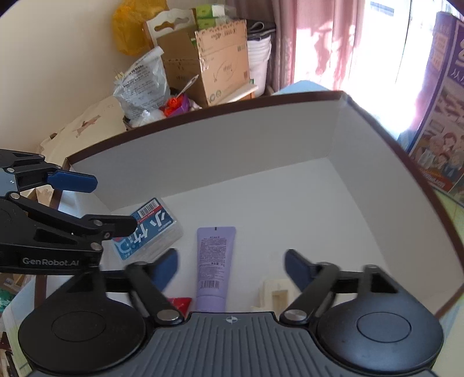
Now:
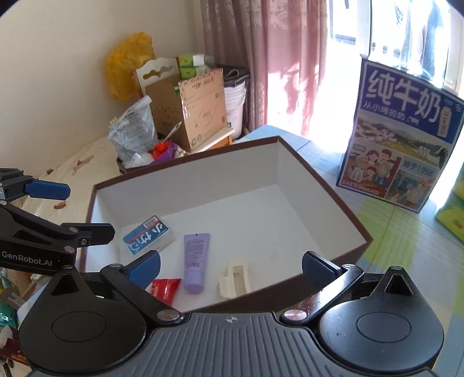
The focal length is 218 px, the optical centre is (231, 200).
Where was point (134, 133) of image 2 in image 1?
[143, 88]
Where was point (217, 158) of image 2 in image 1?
[252, 114]
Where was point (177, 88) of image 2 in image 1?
[194, 39]
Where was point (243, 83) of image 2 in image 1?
[268, 37]
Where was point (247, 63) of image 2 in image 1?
[273, 17]
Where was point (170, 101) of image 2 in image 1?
[185, 52]
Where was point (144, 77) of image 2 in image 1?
[156, 29]
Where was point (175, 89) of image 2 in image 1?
[191, 40]
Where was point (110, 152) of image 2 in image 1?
[117, 111]
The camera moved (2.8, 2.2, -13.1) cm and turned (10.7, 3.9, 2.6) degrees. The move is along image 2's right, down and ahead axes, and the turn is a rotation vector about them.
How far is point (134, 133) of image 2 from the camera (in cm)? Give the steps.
Same point in image 1: (143, 88)
Lens distortion: too large to triangulate
Estimated depth ~ 100.3 cm
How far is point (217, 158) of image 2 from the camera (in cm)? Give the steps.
Same point in image 1: (252, 114)
Lens distortion: too large to triangulate
Estimated depth ~ 36.5 cm
